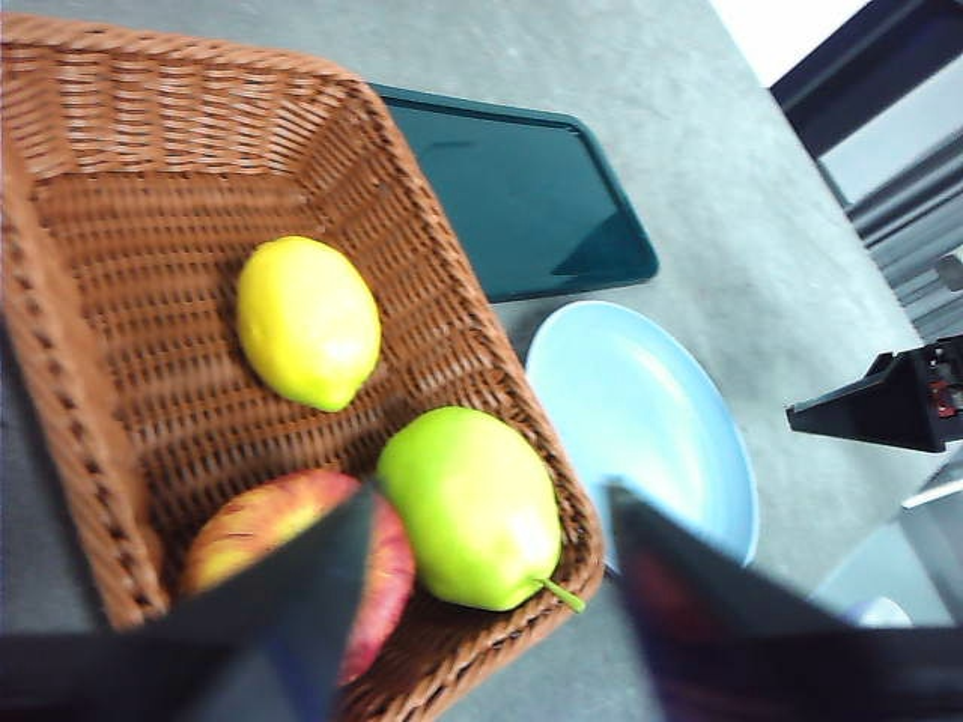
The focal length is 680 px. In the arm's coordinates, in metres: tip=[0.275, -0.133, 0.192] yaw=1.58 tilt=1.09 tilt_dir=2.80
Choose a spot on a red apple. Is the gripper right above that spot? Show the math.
Red apple: at (259, 519)
Going straight down, the gripper lands at: (231, 668)
Gap right in the image ≈ -0.019 m (measured in the arm's xy plane; from this camera angle, the point appears right of the landing spot)
Gap up in the image ≈ 0.029 m
Image right, in the arm's axes = (cos(yaw), sin(yaw)) = (cos(1.58), sin(1.58)) = (-0.009, 1.000)
Image up, in the arm's axes = (-sin(yaw), cos(yaw)) = (-1.000, -0.009)
Move = gap right * image right + gap up * image up = -0.019 * (-0.009, 1.000) + 0.029 * (-1.000, -0.009) = (-0.029, -0.019) m
Goal = tip + move = (0.275, -0.133) + (-0.029, -0.019) = (0.246, -0.152) m
Length of the move = sqrt((-0.029)^2 + (-0.019)^2) = 0.035 m
Lined up (within 0.02 m)? 0.035 >= 0.02, so no
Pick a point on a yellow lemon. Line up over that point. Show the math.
Yellow lemon: at (309, 327)
Going straight down, the gripper lands at: (231, 668)
Gap right in the image ≈ -0.012 m (measured in the arm's xy plane; from this camera angle, the point appears right of the landing spot)
Gap up in the image ≈ 0.116 m
Image right, in the arm's axes = (cos(yaw), sin(yaw)) = (cos(1.58), sin(1.58)) = (-0.009, 1.000)
Image up, in the arm's axes = (-sin(yaw), cos(yaw)) = (-1.000, -0.009)
Move = gap right * image right + gap up * image up = -0.012 * (-0.009, 1.000) + 0.116 * (-1.000, -0.009) = (-0.116, -0.013) m
Goal = tip + move = (0.275, -0.133) + (-0.116, -0.013) = (0.159, -0.146) m
Length of the move = sqrt((-0.116)^2 + (-0.013)^2) = 0.117 m
Already lined up (within 0.02 m)? 0.117 >= 0.02, so no
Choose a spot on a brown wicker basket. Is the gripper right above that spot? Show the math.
Brown wicker basket: at (161, 154)
Going straight down, the gripper lands at: (231, 668)
Gap right in the image ≈ -0.085 m
Gap up in the image ≈ 0.213 m
Image right, in the arm's axes = (cos(yaw), sin(yaw)) = (cos(1.58), sin(1.58)) = (-0.009, 1.000)
Image up, in the arm's axes = (-sin(yaw), cos(yaw)) = (-1.000, -0.009)
Move = gap right * image right + gap up * image up = -0.085 * (-0.009, 1.000) + 0.213 * (-1.000, -0.009) = (-0.212, -0.087) m
Goal = tip + move = (0.275, -0.133) + (-0.212, -0.087) = (0.063, -0.220) m
Length of the move = sqrt((-0.212)^2 + (-0.087)^2) = 0.229 m
Lined up (within 0.02 m)? 0.229 >= 0.02, so no
